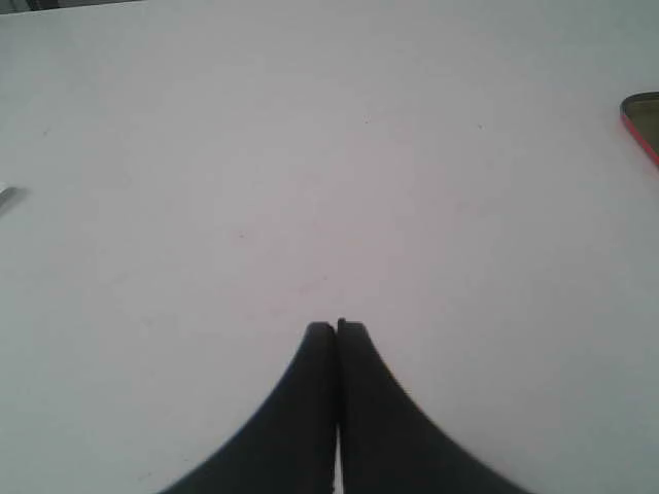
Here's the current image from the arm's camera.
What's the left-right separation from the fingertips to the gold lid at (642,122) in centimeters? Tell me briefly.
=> 22.5cm right to line up with the gold lid at (642,122).
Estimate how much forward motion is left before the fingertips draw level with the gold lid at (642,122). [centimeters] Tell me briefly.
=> Roughly 27.2cm.
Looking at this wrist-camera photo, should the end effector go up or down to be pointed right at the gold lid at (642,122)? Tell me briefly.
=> It's up.
